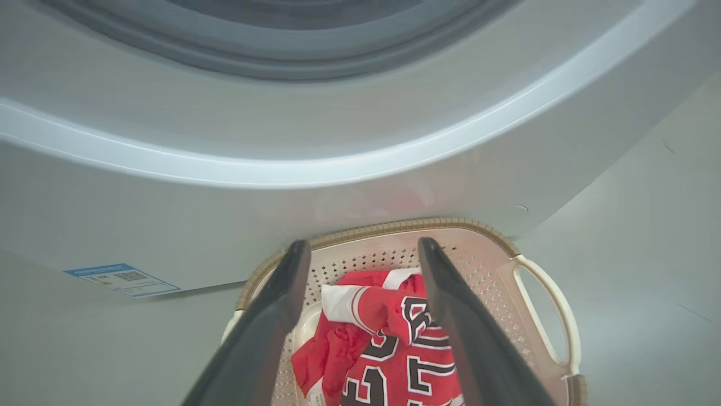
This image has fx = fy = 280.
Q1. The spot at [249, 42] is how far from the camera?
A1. About 12.1 cm from the camera.

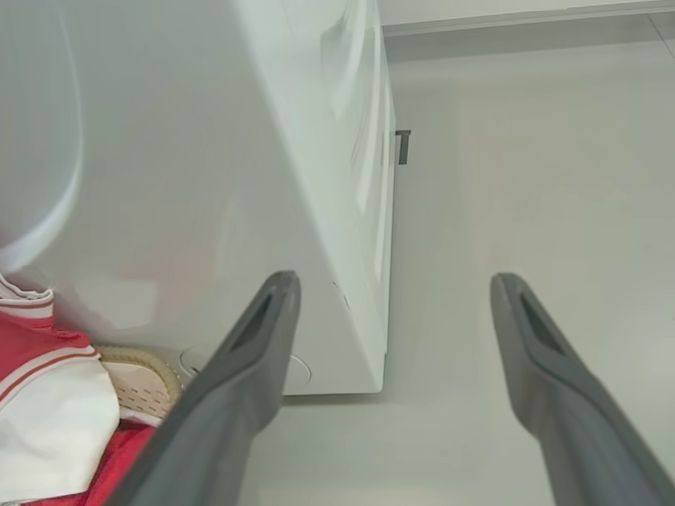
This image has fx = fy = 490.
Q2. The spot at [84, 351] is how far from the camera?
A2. About 37.4 cm from the camera.

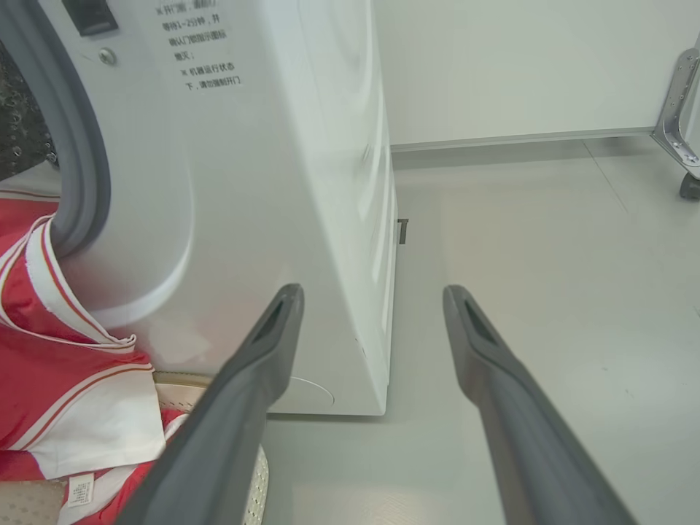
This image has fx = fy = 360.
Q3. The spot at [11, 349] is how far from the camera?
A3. About 30.3 cm from the camera.

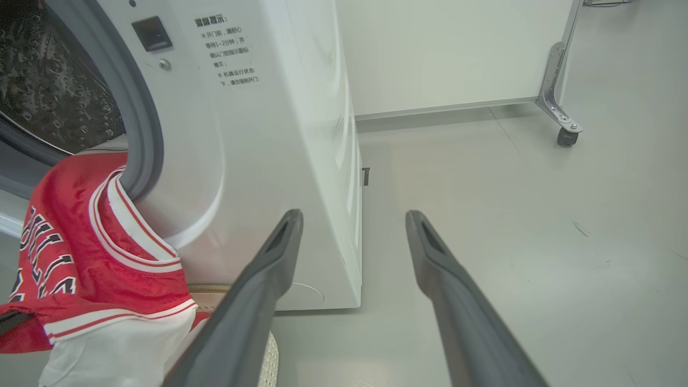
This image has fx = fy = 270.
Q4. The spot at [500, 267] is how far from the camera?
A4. About 48.9 cm from the camera.

